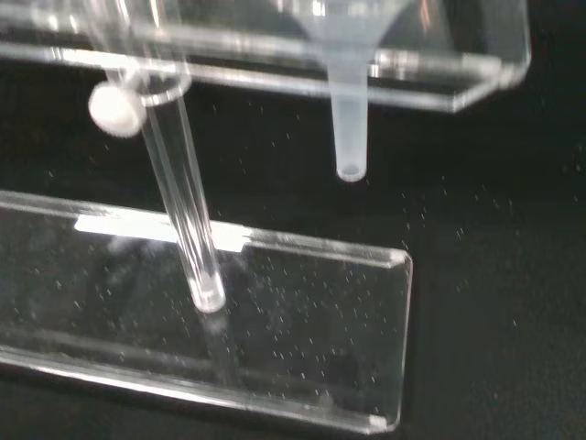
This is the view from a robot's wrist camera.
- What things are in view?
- Clear rack, glass tube, white knob, translucent funnel, black surface
- Depth of the base plate at (230, 320) from the viewer? Reply in plain English.
- 281mm.
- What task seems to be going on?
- Lab glassware and a funnel seem to be being placed in or taken from a clear rack.
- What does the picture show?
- A clear plastic rack on a black surface holds a glass tube with a white knob and a translucent funnel.
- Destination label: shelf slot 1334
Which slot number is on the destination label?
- Slot 1334
